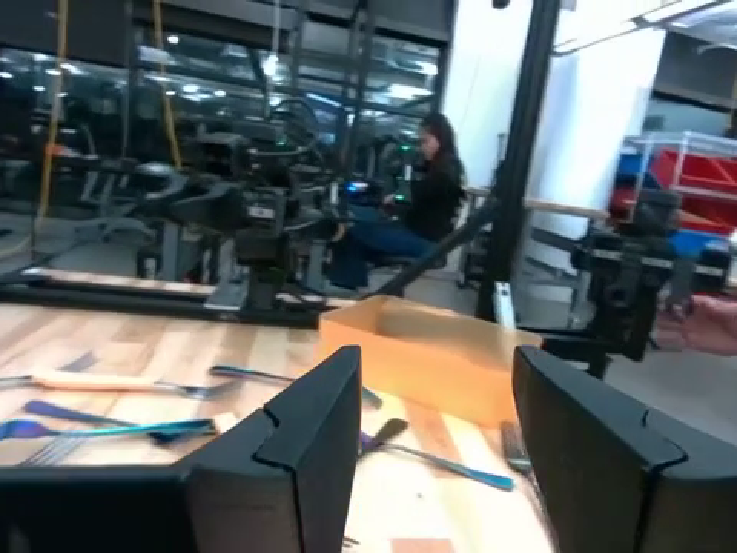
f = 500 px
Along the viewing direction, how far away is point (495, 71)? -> Close to 4.095 meters.
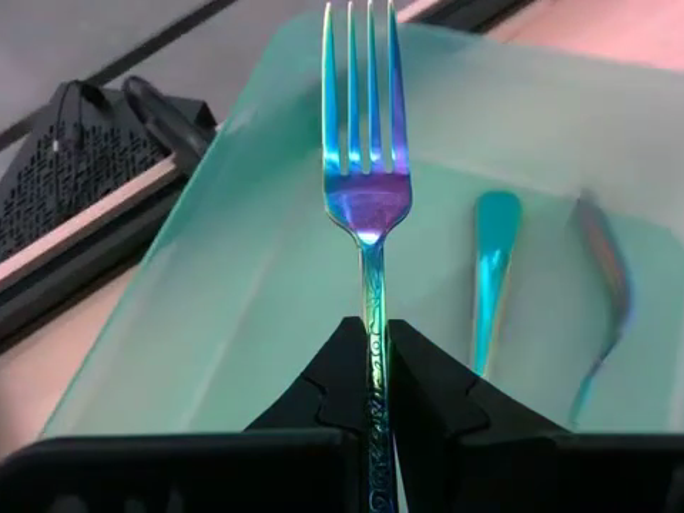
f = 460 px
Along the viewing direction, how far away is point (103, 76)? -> Close to 1.526 meters.
